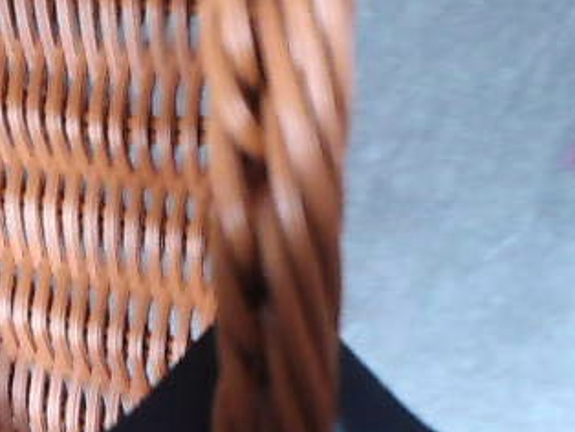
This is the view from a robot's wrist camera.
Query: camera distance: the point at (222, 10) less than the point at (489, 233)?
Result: yep
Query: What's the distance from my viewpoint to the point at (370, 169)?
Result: about 30.2 cm
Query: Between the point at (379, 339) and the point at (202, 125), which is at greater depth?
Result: the point at (379, 339)
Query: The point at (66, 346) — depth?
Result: about 18.7 cm
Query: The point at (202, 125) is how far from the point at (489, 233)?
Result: about 16.8 cm
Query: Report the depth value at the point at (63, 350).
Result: about 18.8 cm
